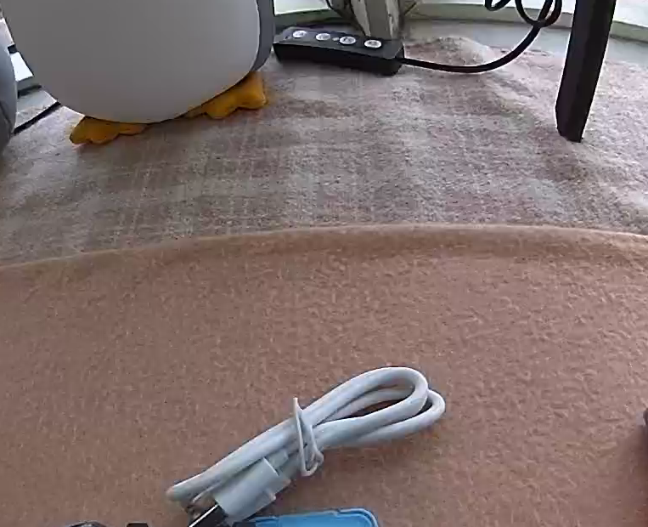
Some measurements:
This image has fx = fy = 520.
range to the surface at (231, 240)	0.190 m
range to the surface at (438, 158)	0.211 m
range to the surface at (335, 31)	0.288 m
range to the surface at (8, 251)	0.215 m
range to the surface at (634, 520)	0.115 m
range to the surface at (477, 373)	0.148 m
